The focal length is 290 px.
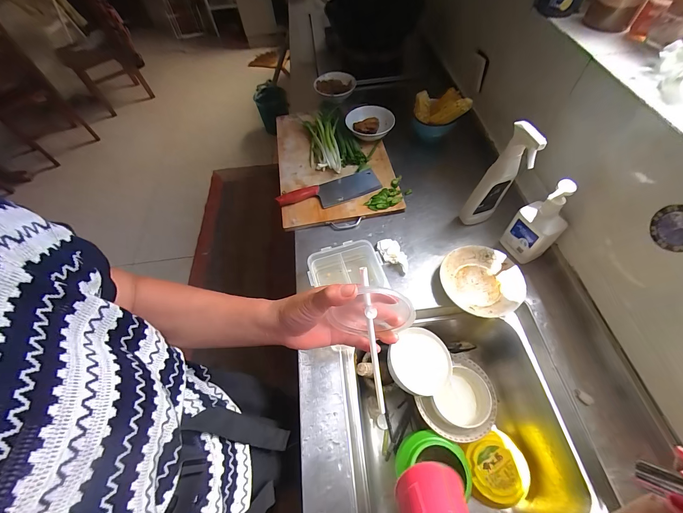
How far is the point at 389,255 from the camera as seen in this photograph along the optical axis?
698mm

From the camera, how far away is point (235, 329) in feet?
1.148

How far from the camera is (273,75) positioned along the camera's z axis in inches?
96.96

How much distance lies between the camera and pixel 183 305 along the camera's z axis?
35.2 cm

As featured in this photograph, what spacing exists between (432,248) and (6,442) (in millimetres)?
697

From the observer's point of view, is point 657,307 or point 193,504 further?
point 657,307

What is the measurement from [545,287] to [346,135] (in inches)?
26.86

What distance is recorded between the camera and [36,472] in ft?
0.540

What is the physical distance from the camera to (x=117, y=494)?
19.9cm

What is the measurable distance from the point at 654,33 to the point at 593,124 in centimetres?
15.0

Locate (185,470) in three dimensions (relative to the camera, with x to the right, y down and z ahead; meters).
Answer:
(-0.156, 0.214, 0.288)

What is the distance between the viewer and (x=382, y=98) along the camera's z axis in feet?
3.766

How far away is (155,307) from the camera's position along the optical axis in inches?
13.41

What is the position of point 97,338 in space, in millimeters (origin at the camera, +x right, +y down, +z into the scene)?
(-202, 68, 239)

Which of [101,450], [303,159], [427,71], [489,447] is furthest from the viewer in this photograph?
[427,71]

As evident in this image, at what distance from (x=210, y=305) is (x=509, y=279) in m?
0.605

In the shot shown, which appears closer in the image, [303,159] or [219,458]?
[219,458]

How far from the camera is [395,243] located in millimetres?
708

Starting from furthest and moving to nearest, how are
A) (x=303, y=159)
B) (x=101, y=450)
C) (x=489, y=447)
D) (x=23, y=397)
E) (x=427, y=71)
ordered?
1. (x=427, y=71)
2. (x=303, y=159)
3. (x=489, y=447)
4. (x=101, y=450)
5. (x=23, y=397)

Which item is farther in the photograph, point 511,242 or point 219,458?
point 511,242

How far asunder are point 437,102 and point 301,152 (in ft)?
1.455

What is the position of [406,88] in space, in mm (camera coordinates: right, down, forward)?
(256, -661, 1139)

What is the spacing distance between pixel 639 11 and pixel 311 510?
1.040m
